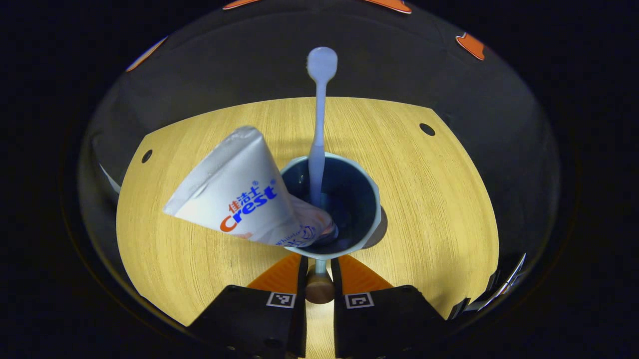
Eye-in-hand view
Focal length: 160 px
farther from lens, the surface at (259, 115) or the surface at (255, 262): surface at (259, 115)
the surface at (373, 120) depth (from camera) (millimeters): 341
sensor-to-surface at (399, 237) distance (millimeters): 221
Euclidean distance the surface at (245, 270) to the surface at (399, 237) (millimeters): 251
